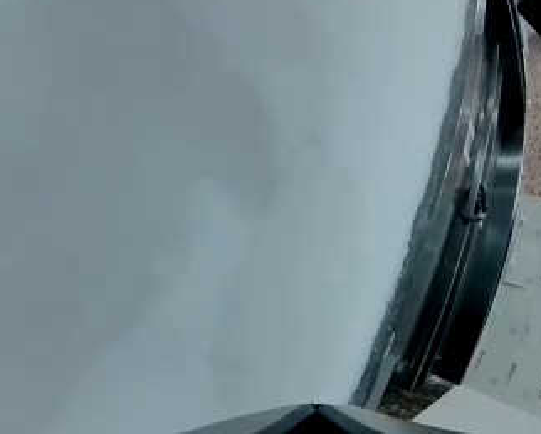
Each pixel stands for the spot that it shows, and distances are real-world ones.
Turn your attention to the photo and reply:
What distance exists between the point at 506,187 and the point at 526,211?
268mm

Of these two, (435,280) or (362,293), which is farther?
(435,280)

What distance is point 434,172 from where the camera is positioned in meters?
0.40

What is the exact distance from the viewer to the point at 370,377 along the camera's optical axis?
0.34m

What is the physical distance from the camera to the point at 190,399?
0.618 feet

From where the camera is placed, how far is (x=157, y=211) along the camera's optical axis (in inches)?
6.87

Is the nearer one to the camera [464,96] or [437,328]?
[464,96]

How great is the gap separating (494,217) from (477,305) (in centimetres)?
74.9

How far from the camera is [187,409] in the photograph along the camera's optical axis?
0.19 m

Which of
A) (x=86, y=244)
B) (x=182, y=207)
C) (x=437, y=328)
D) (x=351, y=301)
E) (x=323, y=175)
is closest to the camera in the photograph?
(x=86, y=244)

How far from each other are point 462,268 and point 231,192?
1.36 metres

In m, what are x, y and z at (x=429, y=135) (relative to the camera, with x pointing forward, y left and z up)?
(0.394, -0.272, 0.156)

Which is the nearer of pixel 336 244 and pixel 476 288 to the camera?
pixel 336 244

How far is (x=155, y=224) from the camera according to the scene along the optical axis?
0.570ft

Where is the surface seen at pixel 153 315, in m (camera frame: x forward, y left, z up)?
(0.174, 0.088, -0.069)

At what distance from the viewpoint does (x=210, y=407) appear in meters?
0.20

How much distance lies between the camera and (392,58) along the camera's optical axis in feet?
1.03

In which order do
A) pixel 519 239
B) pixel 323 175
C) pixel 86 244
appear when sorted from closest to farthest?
pixel 86 244 < pixel 323 175 < pixel 519 239

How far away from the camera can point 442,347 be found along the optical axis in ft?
4.66

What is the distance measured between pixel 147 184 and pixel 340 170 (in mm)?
190

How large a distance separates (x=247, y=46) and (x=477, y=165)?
4.600 ft

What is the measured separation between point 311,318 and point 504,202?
2285mm

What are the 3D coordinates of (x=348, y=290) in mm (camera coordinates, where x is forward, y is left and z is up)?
(301, -98, -92)
